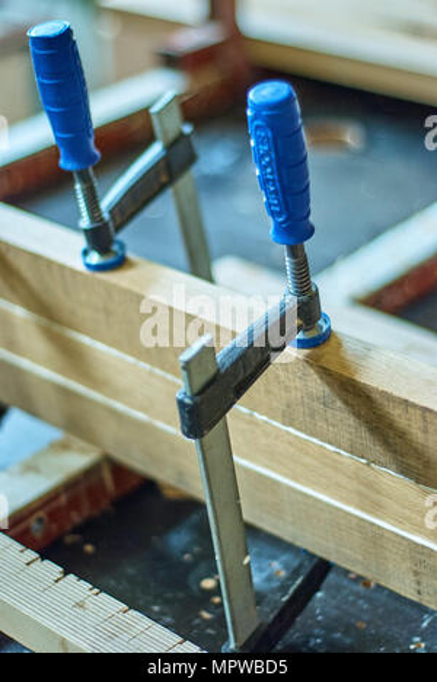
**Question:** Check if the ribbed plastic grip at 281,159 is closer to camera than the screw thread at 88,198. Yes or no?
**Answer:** Yes.

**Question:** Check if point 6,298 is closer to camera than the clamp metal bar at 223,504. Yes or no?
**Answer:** No.

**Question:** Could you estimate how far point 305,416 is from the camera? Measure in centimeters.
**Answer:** Approximately 99.5 cm.

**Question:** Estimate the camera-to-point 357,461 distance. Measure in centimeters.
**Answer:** Approximately 98.2 cm.

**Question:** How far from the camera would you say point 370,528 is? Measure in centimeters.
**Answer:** Approximately 100.8 cm.

